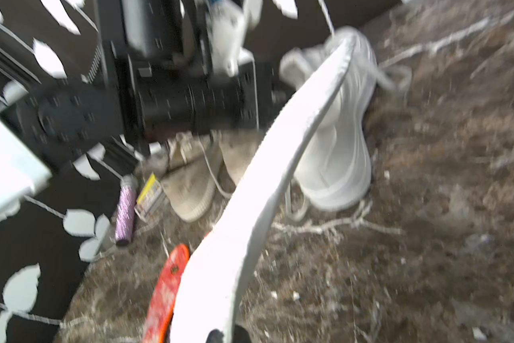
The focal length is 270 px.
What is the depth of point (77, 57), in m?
0.688
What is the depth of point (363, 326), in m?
0.243
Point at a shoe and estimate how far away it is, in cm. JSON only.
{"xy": [187, 182], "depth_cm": 48.4}
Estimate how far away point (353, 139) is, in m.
0.284
